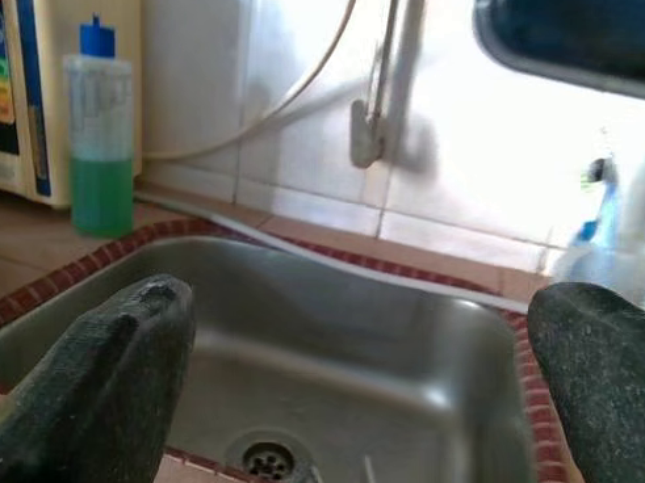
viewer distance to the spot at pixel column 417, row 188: 61.3cm
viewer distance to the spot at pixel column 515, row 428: 38.6cm
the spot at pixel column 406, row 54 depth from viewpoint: 56.9cm
